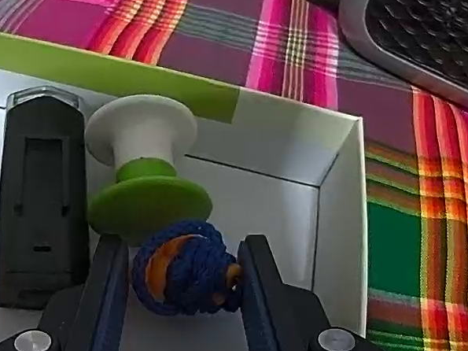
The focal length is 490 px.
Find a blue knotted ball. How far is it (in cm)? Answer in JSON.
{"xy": [185, 268], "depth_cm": 11.0}
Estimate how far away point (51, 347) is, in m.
0.077
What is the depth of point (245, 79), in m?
0.195
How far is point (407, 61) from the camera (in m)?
0.193
